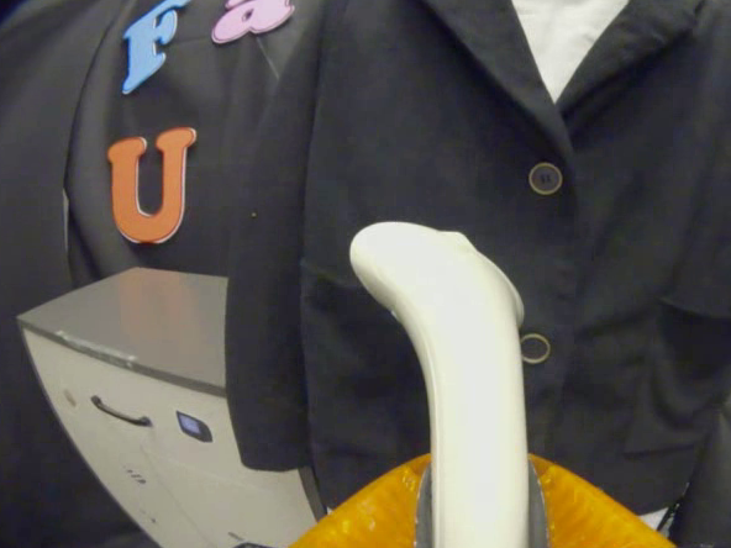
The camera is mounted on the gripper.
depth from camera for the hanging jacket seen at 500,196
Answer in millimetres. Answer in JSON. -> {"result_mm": 249}
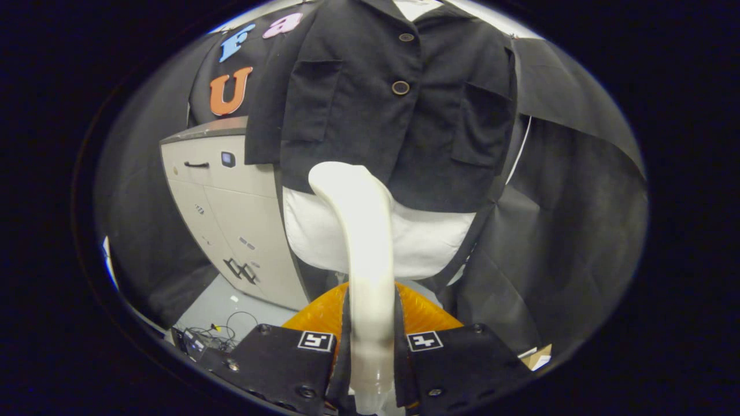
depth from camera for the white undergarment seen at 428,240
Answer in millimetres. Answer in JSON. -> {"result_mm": 314}
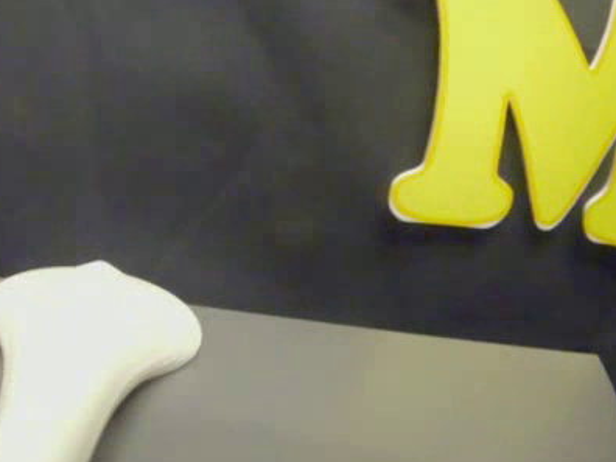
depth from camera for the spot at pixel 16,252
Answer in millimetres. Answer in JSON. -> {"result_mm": 422}
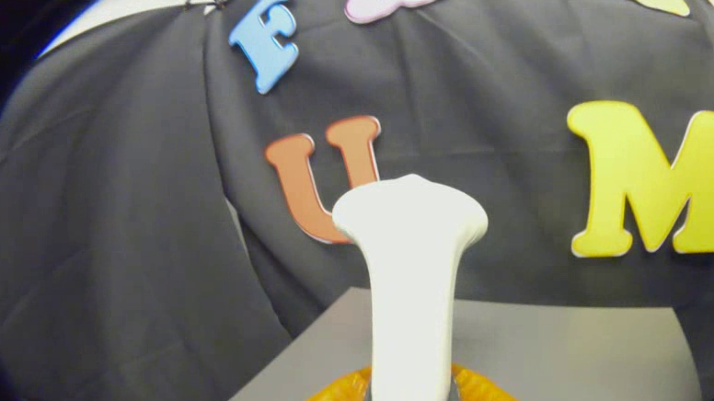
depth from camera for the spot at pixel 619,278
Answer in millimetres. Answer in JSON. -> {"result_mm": 365}
